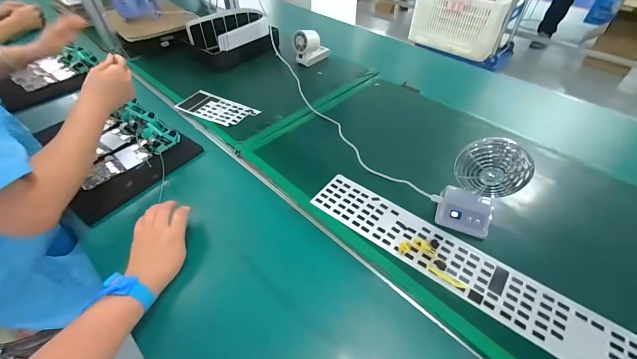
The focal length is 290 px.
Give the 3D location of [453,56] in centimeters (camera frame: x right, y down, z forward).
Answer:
(109.5, -99.6, 238.4)

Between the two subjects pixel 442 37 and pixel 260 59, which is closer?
pixel 260 59

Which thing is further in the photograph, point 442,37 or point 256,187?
point 442,37

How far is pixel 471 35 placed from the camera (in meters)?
2.098

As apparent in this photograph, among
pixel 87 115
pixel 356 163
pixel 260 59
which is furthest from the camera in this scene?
pixel 260 59

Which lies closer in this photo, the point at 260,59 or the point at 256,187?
the point at 256,187

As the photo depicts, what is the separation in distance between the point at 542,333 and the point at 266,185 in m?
0.475

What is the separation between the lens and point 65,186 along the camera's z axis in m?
0.425

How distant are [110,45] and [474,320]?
111.7 centimetres

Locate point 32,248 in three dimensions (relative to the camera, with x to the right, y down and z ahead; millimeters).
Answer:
(-473, 115, 486)

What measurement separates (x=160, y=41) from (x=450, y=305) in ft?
3.319

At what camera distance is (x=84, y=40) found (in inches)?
34.25

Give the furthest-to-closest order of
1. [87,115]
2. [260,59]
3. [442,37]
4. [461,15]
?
[442,37]
[461,15]
[260,59]
[87,115]

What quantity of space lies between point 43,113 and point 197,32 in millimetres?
487

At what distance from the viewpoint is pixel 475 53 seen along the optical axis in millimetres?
2165

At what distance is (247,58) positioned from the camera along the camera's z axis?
0.911m

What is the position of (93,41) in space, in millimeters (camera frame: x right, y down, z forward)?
(-678, -416, 886)

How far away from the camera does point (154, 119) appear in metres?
0.658

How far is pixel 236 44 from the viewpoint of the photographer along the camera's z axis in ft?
2.716

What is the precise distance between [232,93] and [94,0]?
41.8 cm

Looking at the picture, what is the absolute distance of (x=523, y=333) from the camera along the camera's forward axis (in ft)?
1.254

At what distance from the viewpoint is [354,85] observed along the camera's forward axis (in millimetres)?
798

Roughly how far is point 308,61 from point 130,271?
694 millimetres
